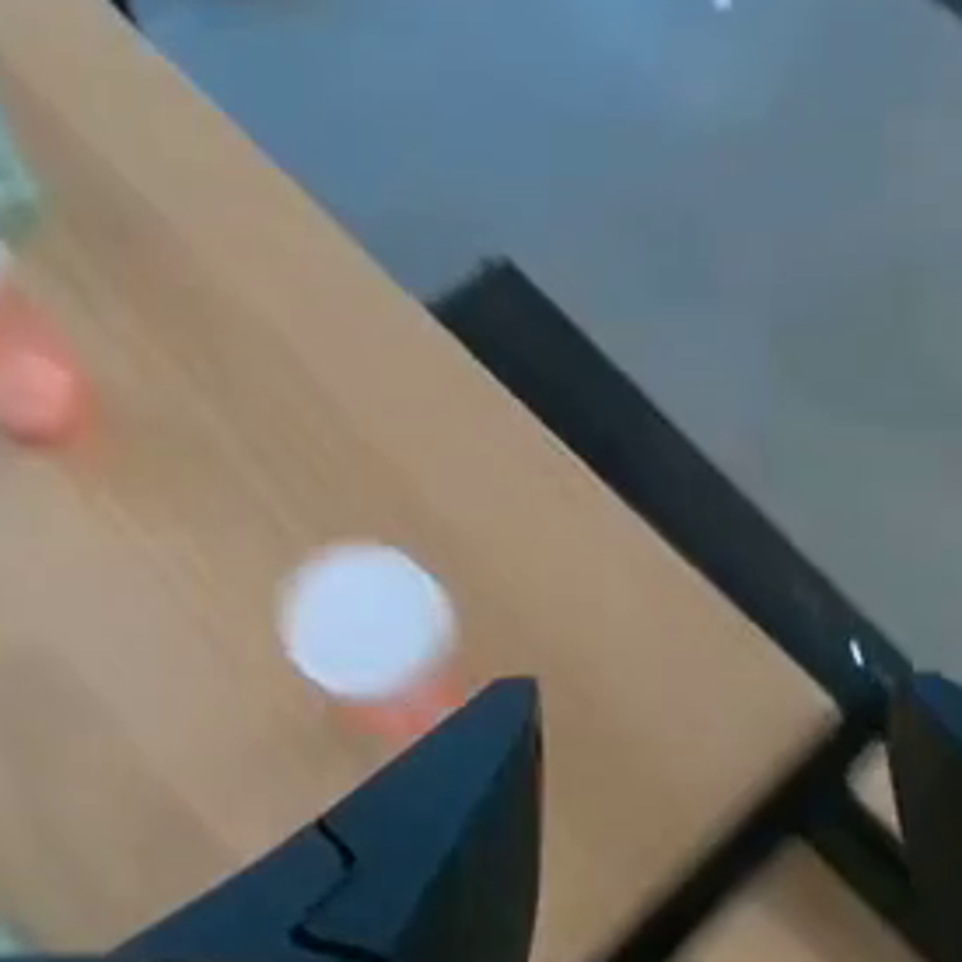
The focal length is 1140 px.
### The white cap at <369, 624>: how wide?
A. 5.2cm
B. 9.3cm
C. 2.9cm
C. 2.9cm

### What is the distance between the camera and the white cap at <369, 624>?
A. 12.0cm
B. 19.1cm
B. 19.1cm

